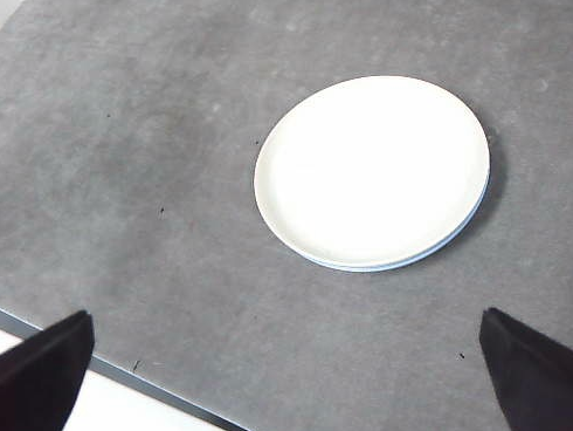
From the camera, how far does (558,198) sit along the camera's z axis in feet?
1.39

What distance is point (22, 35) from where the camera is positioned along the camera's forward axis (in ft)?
2.60

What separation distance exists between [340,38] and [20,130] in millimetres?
427

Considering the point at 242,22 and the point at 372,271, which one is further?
the point at 242,22

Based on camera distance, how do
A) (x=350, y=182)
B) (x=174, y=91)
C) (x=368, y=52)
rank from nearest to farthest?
(x=350, y=182) → (x=368, y=52) → (x=174, y=91)

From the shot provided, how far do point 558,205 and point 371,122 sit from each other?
18.0 centimetres

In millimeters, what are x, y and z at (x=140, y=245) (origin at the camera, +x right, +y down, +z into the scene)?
(-147, 30, 533)

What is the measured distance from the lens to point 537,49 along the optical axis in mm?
496

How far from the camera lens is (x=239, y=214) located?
0.51m

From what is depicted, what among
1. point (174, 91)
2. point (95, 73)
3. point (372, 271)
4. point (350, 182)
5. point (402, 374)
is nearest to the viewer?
point (402, 374)

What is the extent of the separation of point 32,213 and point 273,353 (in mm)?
343

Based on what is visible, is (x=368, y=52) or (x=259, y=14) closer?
(x=368, y=52)

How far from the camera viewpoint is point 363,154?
49.4cm

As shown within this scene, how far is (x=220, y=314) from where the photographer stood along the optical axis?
47.0cm

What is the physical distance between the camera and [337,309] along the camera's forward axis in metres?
0.44

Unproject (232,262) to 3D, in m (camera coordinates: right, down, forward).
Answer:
(-0.051, 0.044, 0.491)

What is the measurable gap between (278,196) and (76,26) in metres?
0.47

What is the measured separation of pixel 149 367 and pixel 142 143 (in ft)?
0.84

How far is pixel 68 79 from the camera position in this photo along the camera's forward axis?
0.70m

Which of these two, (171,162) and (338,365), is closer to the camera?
(338,365)

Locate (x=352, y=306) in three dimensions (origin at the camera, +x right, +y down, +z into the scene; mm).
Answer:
(54, 75, 436)

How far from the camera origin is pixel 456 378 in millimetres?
386

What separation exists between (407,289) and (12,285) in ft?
1.34
